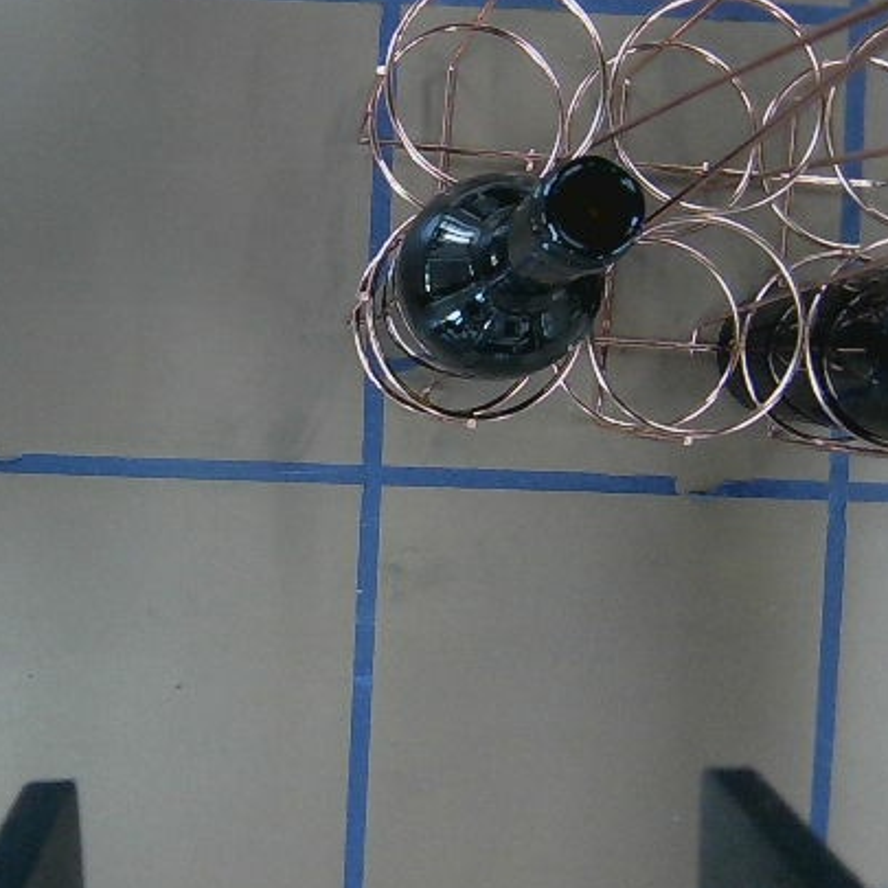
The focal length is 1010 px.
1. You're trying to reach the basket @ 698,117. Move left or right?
Confirmed: right.
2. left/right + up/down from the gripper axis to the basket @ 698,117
Go 18.2 cm right and 17.9 cm up.
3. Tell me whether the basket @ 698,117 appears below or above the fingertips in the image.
In the image, the basket @ 698,117 is above the fingertips.
